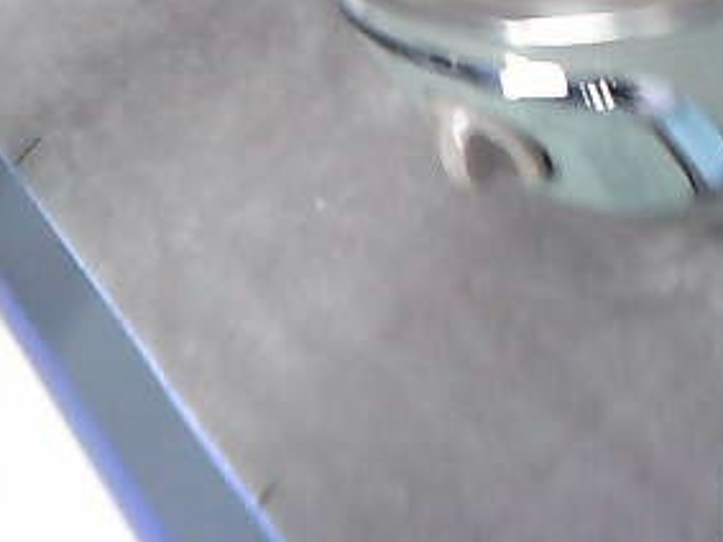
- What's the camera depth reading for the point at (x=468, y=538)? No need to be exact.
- That's 38 centimetres.
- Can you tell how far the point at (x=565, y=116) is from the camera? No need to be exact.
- The depth is 28 centimetres.
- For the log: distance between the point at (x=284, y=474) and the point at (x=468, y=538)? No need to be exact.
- Just about 7 centimetres.
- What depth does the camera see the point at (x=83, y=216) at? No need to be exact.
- The depth is 51 centimetres.
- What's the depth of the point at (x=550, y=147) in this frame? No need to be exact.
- Roughly 30 centimetres.
